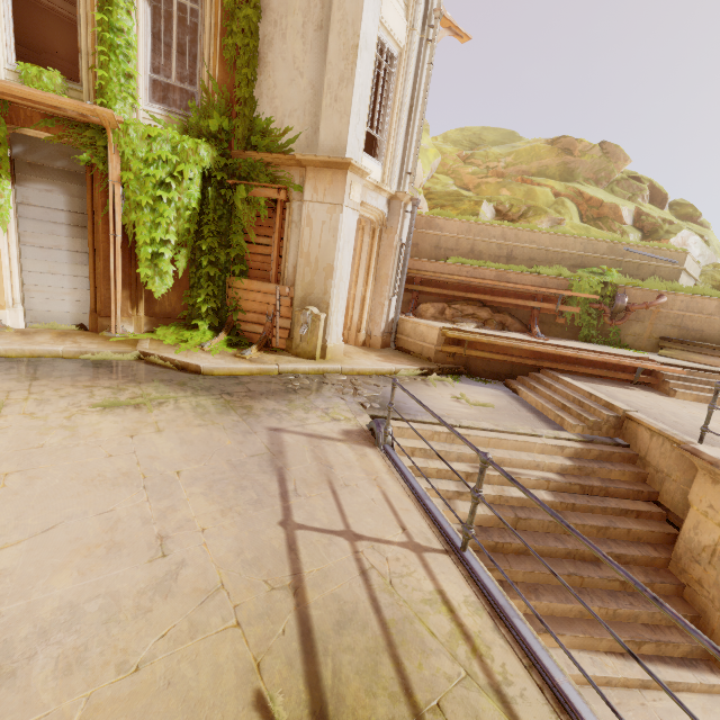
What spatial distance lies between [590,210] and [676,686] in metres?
21.1

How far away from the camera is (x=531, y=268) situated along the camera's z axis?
42.9 ft

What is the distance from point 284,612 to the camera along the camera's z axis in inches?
98.7

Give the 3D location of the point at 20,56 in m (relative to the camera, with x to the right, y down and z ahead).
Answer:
(-12.31, -11.00, 13.06)

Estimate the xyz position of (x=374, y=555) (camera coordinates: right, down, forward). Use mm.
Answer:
(123, 1703, 3141)

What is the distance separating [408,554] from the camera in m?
3.21

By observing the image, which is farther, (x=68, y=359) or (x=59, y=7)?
(x=59, y=7)

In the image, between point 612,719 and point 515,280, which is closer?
point 612,719

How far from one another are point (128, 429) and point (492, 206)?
16990 millimetres

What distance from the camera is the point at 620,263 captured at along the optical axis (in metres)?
12.9

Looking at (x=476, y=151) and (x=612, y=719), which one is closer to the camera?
(x=612, y=719)

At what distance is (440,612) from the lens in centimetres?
268

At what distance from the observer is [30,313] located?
796cm

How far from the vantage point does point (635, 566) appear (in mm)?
5211

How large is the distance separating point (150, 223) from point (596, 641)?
1069 centimetres

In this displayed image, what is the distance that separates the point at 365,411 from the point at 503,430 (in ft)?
8.35

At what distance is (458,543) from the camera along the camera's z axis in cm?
334

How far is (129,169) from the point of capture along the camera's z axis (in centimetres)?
769

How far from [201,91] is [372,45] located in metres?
4.03

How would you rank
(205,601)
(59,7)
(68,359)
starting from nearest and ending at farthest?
1. (205,601)
2. (68,359)
3. (59,7)

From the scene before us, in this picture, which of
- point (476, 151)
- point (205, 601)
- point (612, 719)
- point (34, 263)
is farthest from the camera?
point (476, 151)

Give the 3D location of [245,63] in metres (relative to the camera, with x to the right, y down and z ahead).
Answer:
(-2.56, -6.65, 8.08)

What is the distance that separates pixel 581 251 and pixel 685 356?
470 cm
